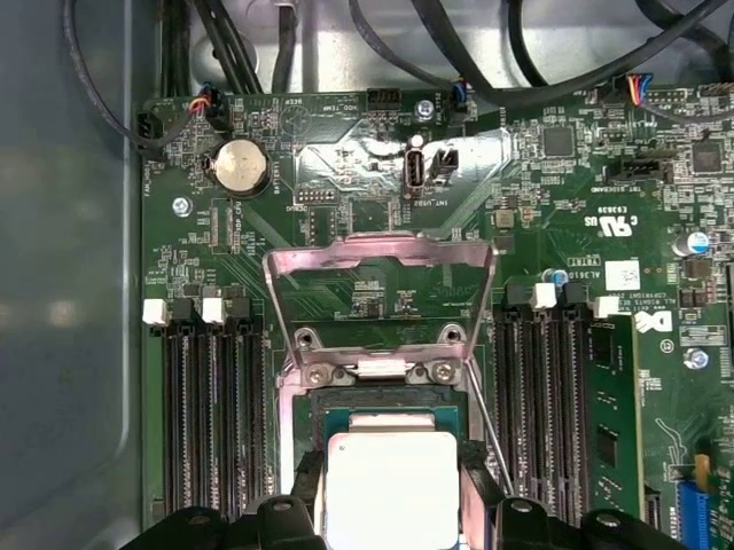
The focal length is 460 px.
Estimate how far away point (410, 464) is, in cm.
14.8
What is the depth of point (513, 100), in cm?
16.6
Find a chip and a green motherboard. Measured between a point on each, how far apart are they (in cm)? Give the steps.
Chip: at (556, 136), depth ≈ 17.7 cm
Green motherboard: at (592, 194), depth ≈ 17.6 cm
Difference in the image plane ≈ 2.6 cm
Depth difference = 17.7 - 17.6 = 0.1 cm
Total distance = √(difference in the image plane² + depth difference²) = √(2.6² + 0.1²) = 2.6 cm
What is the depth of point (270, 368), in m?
0.172
